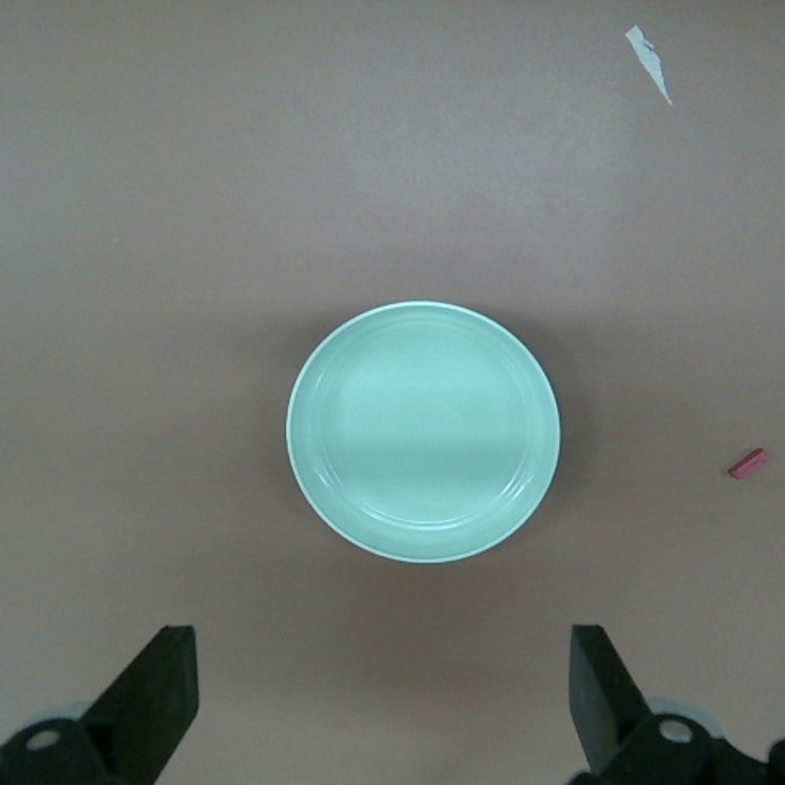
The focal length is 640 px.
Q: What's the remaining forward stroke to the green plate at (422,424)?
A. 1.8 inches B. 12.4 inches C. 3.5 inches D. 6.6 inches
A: B
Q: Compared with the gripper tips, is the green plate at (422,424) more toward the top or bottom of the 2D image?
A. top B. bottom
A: A
